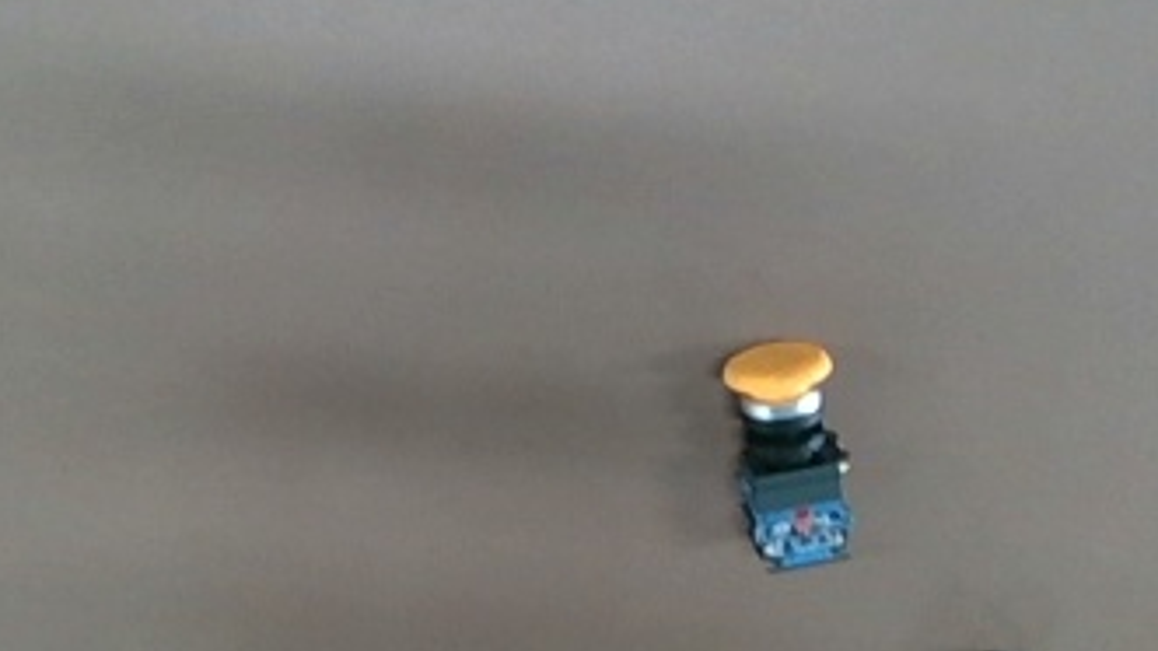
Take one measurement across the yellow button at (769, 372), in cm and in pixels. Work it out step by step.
Actual size: about 3.9 cm
Opposite edges: (722, 372), (830, 372)
Apparent size = 830 - 722 = 108 px
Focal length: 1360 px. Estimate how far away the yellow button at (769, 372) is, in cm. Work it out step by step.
Depth = focal length * actual size / apparent size = 1360 * 3.9 / 108 = 49.1 cm
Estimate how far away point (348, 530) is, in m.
0.526
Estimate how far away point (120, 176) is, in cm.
48.7
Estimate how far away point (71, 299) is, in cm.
49.9
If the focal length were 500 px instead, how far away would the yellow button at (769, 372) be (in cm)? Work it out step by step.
Depth = focal length * actual size / apparent size = 500 * 3.9 / 108 = 18.1 cm
